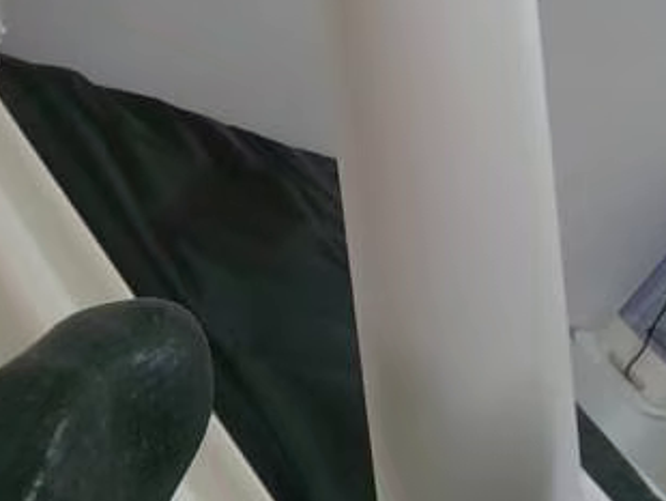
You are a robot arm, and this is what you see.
- camera depth of the leg at (435,284): 13.0 centimetres
- the spot at pixel (439,37) z-depth: 13.6 centimetres
- depth reading for the spot at pixel (362,166): 13.8 centimetres
